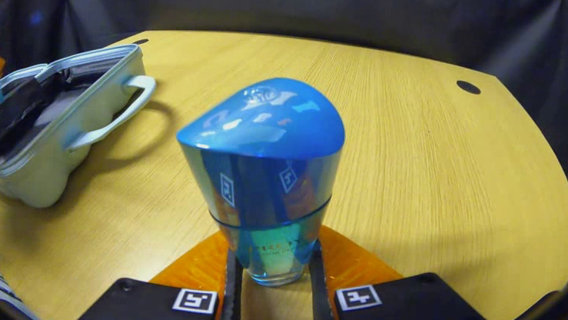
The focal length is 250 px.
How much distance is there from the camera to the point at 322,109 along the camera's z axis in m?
0.07

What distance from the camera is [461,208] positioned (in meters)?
0.19

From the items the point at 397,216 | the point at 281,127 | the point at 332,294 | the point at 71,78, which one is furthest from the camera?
the point at 71,78

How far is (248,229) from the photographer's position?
0.08 m

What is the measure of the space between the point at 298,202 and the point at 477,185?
0.809 feet

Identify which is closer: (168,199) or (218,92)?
(168,199)

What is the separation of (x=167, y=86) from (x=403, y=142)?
0.38 m

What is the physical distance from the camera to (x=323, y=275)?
3.79 inches

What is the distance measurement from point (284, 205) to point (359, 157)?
7.84 inches

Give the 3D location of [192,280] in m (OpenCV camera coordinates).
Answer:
(-0.037, 0.060, 0.089)

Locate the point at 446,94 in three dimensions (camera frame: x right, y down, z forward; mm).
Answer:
(296, -120, 363)

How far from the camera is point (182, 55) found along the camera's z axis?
497 millimetres

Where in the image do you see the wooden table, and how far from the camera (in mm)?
(436,175), 226 mm

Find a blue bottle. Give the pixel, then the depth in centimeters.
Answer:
[263, 159], 5.8 centimeters

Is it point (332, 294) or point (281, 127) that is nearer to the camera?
point (281, 127)

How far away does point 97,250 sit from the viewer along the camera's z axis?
6.27 inches

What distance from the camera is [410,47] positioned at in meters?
0.51

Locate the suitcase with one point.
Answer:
(52, 159)

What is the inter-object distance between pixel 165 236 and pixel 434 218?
230 millimetres

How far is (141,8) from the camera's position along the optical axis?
0.61 m
